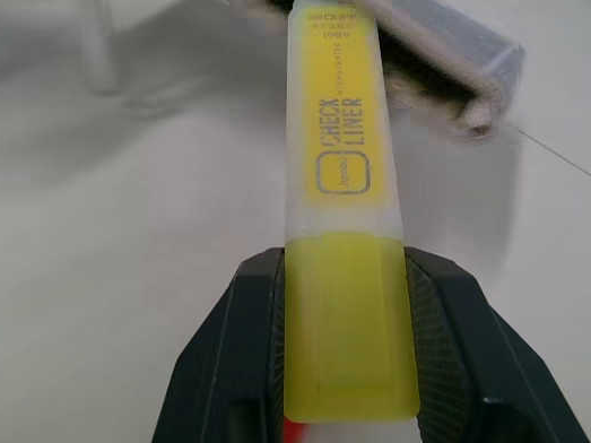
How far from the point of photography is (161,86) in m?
0.207

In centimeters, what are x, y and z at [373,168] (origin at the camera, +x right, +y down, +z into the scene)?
(1.8, -1.2, 10.2)

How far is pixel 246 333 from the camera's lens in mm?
66

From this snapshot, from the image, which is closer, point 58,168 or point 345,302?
point 345,302

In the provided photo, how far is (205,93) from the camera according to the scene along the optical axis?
20.8cm

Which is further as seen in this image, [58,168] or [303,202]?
[58,168]

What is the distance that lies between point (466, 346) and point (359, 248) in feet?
0.105

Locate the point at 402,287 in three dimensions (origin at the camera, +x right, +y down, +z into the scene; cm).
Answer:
(2.1, 1.3, 8.6)

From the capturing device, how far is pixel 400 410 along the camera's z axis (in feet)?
0.247

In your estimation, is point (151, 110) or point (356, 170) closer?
point (356, 170)

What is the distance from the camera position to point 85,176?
0.164m

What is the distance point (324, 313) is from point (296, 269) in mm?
11

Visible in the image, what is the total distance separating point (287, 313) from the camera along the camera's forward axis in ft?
0.278

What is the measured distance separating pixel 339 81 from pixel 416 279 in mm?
60

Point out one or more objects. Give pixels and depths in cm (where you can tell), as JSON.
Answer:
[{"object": "grid pouch", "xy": [436, 50]}, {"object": "highlighter", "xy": [342, 168], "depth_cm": 10.1}]

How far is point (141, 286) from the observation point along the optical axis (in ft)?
0.445

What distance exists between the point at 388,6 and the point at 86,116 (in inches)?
5.04

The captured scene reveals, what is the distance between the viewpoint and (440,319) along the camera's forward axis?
6.8 cm
